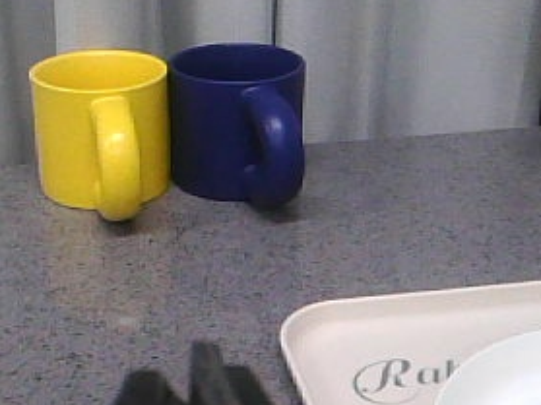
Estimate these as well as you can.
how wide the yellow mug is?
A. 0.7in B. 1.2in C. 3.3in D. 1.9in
C. 3.3in
